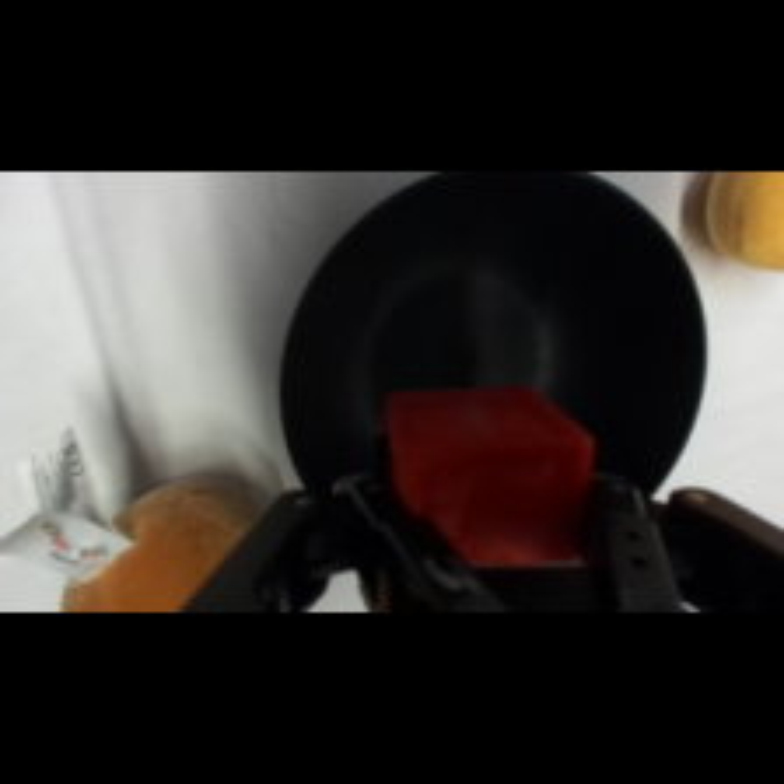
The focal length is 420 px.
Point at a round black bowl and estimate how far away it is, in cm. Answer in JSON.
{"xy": [565, 288], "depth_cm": 19.6}
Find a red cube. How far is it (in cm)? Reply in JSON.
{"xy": [502, 474], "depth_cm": 12.0}
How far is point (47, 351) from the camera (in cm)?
19.8
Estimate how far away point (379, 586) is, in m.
0.100
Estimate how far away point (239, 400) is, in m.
0.211
